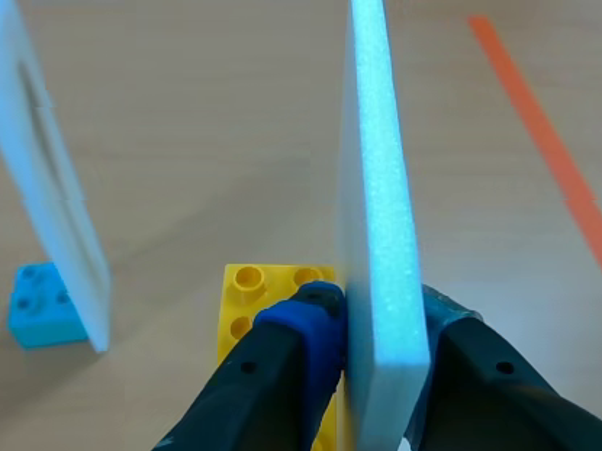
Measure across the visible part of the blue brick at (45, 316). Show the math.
True span ≈ 3.8 cm
Endpoints: (36, 263), (50, 346)
Apparent span = √((50 − 36)² + (346 − 263)²) = 84 px
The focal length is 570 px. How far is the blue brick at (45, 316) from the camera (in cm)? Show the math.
Depth = focal length × true span ÷ apparent span = 570 × 3.8 ÷ 84 = 25.8 cm
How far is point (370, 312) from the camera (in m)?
0.080
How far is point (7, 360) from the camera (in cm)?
24.6
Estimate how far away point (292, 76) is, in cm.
38.5
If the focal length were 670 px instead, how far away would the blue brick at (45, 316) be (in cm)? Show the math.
Depth = focal length × true span ÷ apparent span = 670 × 3.8 ÷ 84 = 30.3 cm
